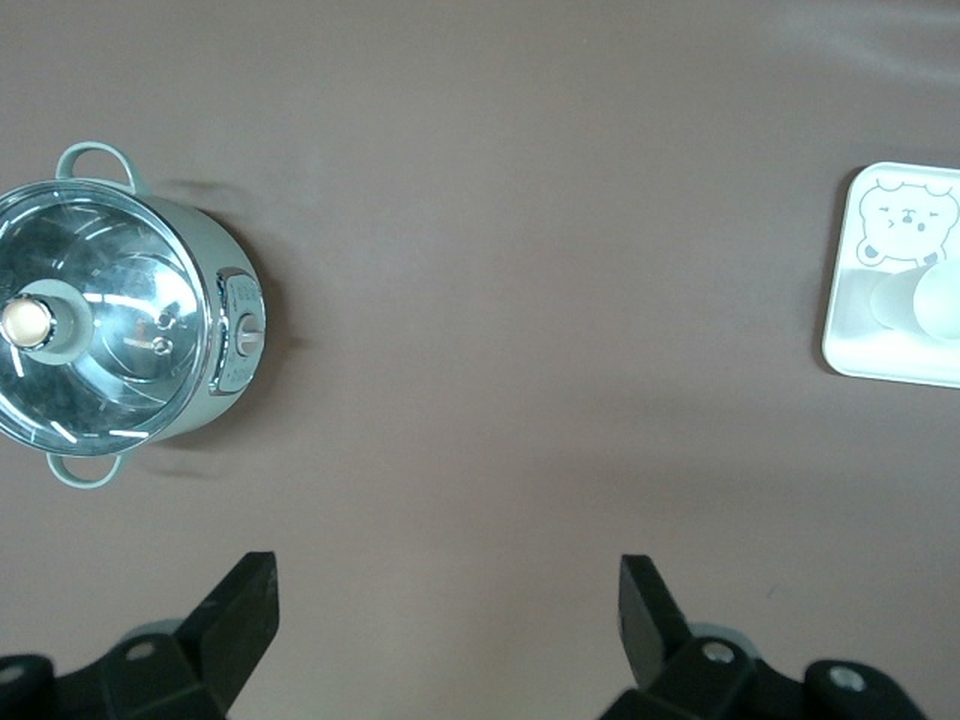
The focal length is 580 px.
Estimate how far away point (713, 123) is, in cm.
60.2
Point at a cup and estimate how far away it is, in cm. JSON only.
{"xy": [917, 305], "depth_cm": 56.7}
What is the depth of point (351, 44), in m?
0.606
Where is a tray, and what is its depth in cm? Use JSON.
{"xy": [864, 345], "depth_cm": 61.1}
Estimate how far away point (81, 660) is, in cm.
68.4
